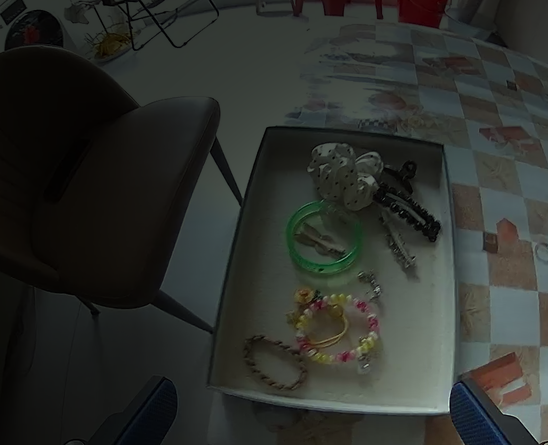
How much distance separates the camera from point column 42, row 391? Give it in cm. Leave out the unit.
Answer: 85.9
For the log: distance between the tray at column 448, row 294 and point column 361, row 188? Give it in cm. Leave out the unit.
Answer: 13.5
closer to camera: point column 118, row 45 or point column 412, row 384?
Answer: point column 412, row 384
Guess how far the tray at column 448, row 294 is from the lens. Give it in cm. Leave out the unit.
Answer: 27.2
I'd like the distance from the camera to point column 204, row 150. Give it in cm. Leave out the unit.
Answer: 64.3
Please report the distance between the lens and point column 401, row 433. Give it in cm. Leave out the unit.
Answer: 22.5
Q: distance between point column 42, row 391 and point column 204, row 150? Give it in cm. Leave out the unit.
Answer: 104.3
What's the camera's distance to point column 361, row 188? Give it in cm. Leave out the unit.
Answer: 31.9
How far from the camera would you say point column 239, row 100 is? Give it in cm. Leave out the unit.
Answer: 135.1
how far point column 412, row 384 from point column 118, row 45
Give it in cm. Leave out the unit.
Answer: 254.8
